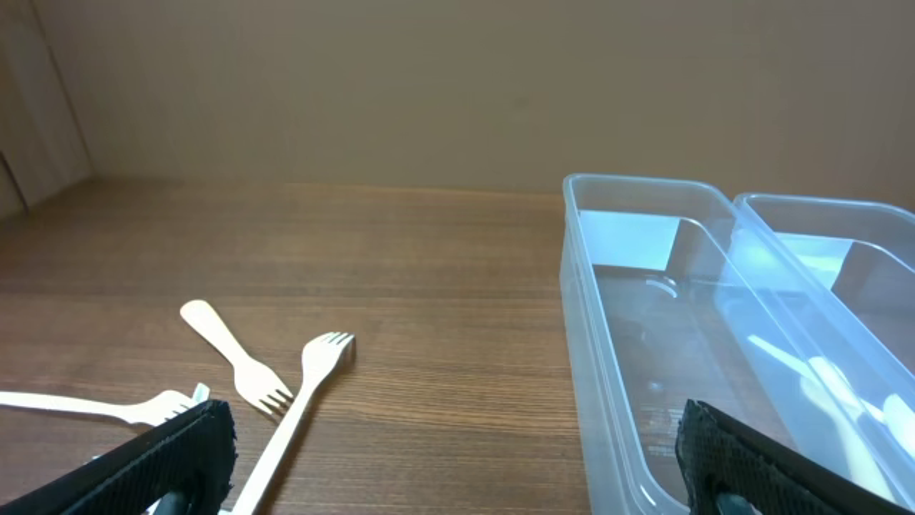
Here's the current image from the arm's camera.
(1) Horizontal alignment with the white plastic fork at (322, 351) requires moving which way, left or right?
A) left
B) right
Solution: A
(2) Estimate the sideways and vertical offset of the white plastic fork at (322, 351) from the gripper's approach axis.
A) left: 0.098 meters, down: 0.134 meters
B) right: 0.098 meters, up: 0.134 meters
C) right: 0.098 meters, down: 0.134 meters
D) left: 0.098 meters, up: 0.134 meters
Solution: A
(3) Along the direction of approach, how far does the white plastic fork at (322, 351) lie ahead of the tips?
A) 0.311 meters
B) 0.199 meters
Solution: B
